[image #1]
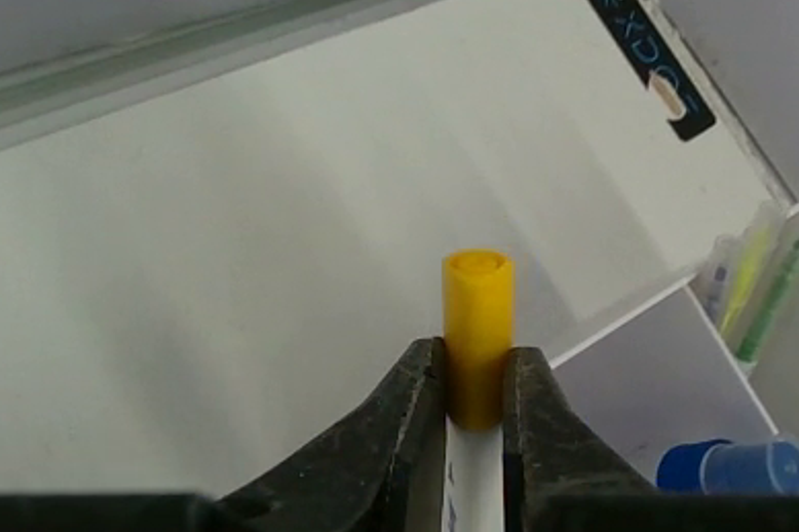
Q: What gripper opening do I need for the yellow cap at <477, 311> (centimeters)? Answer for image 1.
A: About 1.1 cm.
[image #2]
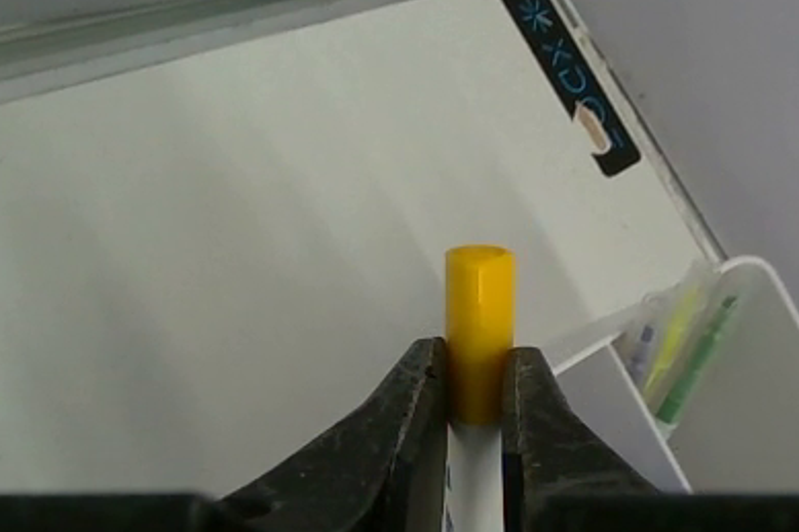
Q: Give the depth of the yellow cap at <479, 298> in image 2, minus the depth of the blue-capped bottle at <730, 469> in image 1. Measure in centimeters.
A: -7.2 cm.
